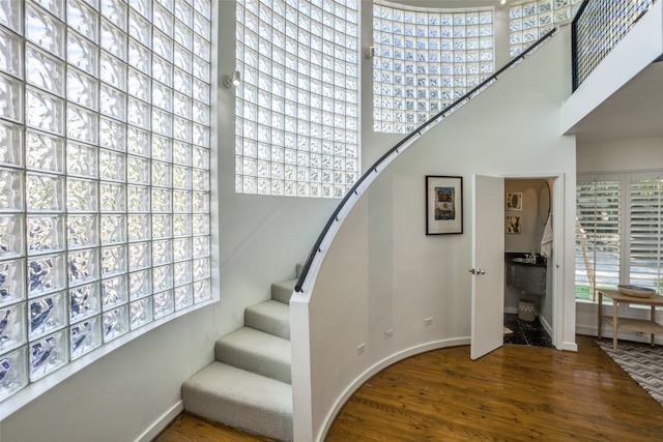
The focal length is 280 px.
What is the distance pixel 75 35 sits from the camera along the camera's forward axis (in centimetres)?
151

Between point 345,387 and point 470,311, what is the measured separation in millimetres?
1880

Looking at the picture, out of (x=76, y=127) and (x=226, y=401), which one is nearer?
(x=76, y=127)

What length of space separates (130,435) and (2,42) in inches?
85.9

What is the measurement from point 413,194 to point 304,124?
1.51m

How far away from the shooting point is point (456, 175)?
328cm

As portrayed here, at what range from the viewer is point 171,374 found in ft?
6.78

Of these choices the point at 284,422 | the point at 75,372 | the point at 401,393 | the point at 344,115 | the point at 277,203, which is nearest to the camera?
the point at 75,372

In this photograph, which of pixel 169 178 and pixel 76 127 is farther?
pixel 169 178

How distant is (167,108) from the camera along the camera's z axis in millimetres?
2100

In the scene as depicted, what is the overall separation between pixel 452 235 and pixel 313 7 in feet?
10.5

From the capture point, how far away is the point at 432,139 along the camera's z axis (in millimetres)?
3201

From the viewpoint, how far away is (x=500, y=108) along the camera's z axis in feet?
10.8

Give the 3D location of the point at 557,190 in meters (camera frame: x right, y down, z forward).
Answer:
(2.54, -0.34, 3.19)

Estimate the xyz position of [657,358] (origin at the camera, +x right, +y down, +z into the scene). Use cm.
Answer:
(348, 147, 304)

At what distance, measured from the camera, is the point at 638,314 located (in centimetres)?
344

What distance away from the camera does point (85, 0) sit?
5.13 feet

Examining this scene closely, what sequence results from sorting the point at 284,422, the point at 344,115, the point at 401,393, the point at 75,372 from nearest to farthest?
the point at 75,372
the point at 284,422
the point at 401,393
the point at 344,115

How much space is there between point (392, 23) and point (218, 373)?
4690mm

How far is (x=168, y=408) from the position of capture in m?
2.05

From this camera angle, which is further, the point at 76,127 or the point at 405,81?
the point at 405,81

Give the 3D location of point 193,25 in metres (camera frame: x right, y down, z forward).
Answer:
(-1.12, -1.58, 2.30)

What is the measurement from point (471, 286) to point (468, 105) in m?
2.07
